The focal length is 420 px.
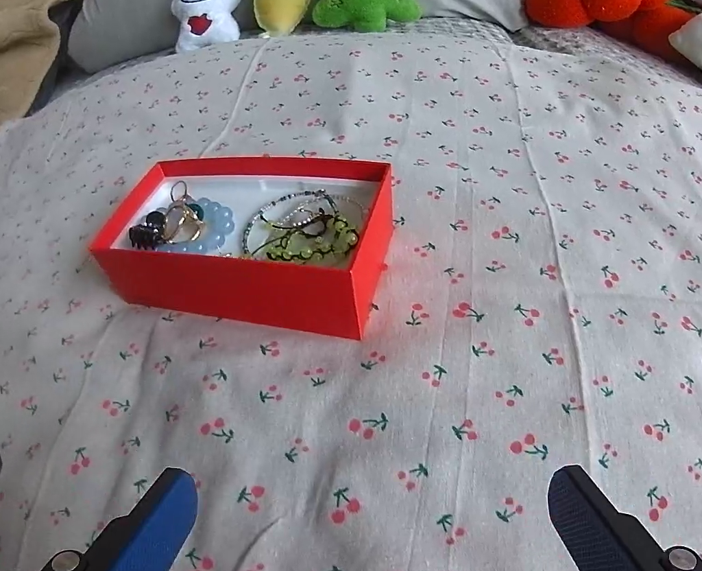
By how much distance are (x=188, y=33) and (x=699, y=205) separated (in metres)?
0.731

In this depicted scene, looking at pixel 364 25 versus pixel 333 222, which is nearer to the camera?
pixel 333 222

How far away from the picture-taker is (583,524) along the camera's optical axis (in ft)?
0.240

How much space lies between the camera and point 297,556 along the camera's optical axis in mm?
153

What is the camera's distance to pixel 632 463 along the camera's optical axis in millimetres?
162

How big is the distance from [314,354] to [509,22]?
767 mm

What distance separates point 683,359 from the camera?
0.195m

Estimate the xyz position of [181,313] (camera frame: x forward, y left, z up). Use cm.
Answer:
(26.1, 11.1, -1.6)

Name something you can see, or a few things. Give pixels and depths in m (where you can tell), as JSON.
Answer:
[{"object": "pale blue bead bracelet", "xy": [216, 228]}, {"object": "red box", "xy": [234, 286], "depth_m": 0.225}]

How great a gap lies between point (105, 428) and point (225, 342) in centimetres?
9.0

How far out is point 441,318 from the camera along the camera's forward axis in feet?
0.770

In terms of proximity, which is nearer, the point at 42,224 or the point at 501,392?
the point at 501,392

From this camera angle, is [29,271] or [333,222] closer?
[333,222]

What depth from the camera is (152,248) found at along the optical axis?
0.237 metres

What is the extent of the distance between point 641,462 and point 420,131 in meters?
0.320

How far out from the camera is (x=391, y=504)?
168 millimetres

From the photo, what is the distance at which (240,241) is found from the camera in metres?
0.248

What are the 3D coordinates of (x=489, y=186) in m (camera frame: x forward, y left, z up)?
(0.305, -0.104, 0.078)
